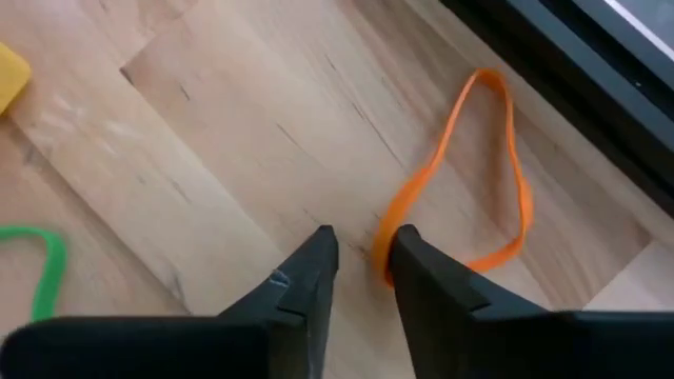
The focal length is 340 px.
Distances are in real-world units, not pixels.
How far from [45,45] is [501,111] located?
152 millimetres

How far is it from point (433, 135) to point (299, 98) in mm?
44

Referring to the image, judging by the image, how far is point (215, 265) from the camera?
0.108 meters

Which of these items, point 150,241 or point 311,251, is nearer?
point 311,251

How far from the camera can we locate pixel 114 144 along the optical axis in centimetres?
11.2

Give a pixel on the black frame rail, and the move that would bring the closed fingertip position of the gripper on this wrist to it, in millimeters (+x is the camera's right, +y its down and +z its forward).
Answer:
(590, 63), offset (60, -53, -14)

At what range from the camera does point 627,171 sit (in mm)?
104

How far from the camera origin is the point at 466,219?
10.6cm

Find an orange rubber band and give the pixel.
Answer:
[475,180]

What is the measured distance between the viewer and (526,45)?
10.3cm

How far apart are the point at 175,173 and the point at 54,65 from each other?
2.22 inches

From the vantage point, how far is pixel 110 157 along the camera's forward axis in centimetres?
11.1

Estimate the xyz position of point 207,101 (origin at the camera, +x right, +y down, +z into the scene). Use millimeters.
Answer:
(-42, -28, 112)

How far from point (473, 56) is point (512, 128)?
2.7 centimetres

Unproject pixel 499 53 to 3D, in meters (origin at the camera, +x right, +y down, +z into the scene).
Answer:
(0.052, -0.043, 0.109)

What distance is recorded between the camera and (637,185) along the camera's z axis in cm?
10.5

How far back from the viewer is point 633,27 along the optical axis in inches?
3.68

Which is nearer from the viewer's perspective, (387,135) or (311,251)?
(311,251)
